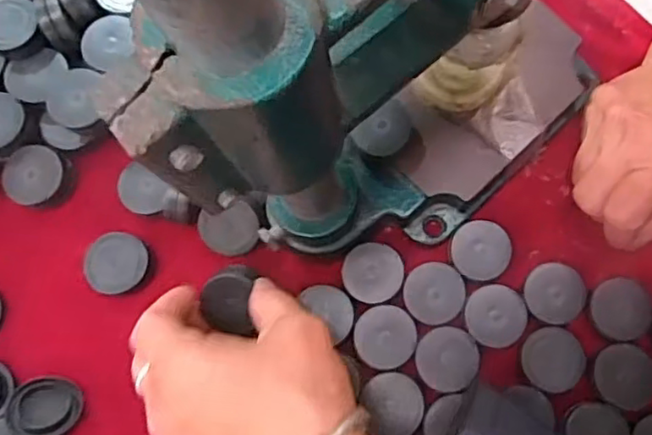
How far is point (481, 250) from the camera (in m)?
0.330
